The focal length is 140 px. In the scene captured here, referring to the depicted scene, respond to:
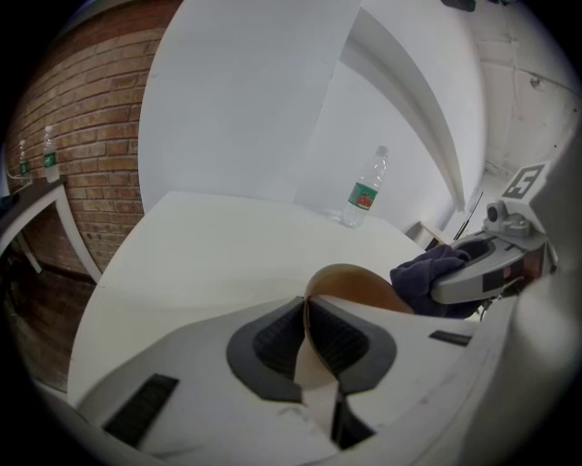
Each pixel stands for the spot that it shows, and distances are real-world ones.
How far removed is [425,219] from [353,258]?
1485 mm

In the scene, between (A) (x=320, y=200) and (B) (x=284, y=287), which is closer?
(B) (x=284, y=287)

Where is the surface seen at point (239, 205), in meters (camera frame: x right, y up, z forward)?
(-0.146, 0.061, 0.326)

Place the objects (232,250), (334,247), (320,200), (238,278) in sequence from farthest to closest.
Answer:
(320,200)
(334,247)
(232,250)
(238,278)

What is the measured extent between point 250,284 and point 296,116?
1.254 feet

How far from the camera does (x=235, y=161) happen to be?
30.3 cm

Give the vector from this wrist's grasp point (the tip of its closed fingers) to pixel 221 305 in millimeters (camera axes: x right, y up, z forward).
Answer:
(-92, -31, 18)

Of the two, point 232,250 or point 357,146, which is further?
point 357,146

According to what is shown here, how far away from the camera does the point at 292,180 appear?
1.286 feet

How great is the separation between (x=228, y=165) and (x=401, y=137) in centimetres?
82.9

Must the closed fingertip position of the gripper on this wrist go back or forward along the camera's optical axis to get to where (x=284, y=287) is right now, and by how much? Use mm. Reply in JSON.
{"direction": "forward", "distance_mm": 66}

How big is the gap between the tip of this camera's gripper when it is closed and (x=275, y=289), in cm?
7.4

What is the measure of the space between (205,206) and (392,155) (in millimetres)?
814

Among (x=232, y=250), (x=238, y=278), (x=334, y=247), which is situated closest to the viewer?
(x=238, y=278)

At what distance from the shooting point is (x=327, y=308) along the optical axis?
82 mm

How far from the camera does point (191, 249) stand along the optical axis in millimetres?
173

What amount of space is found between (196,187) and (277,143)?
23.8cm

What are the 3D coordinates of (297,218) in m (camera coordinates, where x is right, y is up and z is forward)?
(0.001, 0.029, 0.364)

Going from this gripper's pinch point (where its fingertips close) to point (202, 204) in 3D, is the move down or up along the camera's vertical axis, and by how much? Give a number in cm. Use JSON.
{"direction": "up", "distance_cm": 11.2}

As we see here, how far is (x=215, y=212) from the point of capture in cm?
27.1

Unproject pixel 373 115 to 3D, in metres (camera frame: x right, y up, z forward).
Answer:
(0.311, 0.472, 0.422)

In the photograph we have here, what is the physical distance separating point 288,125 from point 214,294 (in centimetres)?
38.3

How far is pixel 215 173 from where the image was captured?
299 mm

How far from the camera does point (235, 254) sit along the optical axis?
0.200 metres

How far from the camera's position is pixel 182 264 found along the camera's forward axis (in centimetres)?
14.8

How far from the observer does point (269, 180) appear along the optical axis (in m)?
0.365
